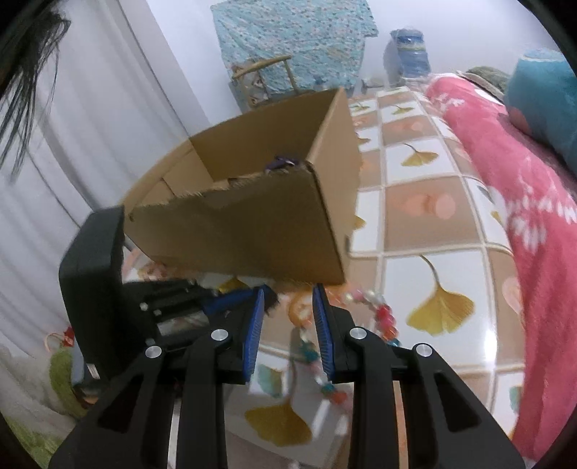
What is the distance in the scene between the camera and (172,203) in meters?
0.160

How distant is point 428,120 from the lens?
290mm

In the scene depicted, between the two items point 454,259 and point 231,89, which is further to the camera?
point 231,89

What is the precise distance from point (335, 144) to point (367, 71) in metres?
1.833

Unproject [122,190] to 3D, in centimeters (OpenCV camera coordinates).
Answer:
(-104.5, -28.1, 110.0)

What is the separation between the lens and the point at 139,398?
4.0 centimetres

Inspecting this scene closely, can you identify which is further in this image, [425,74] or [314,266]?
[425,74]

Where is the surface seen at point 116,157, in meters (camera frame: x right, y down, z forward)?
(-1.077, -0.491, 1.029)

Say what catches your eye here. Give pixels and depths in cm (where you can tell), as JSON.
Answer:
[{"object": "red floral bedspread", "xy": [524, 202]}, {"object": "chair", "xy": [262, 64], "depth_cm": 123.9}]

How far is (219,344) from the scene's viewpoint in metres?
0.070

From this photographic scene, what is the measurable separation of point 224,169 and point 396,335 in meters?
0.397

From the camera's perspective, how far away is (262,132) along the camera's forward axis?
335 mm

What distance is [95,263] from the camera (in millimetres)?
62

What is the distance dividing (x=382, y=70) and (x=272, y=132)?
1.709 metres

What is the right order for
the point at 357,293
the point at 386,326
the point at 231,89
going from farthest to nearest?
1. the point at 231,89
2. the point at 357,293
3. the point at 386,326

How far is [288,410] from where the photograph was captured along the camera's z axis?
121mm

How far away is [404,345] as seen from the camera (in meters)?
0.123

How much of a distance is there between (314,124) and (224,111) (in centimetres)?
171.4
